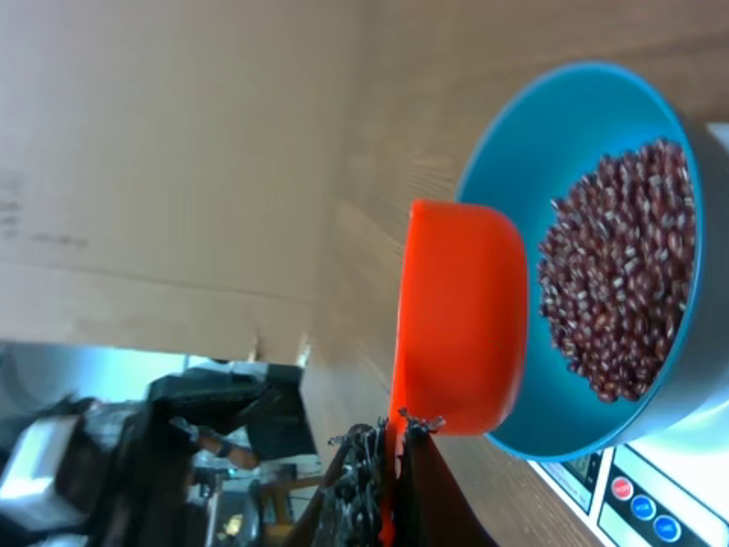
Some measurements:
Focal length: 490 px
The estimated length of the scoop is 57 mm.
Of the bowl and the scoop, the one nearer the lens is the scoop.
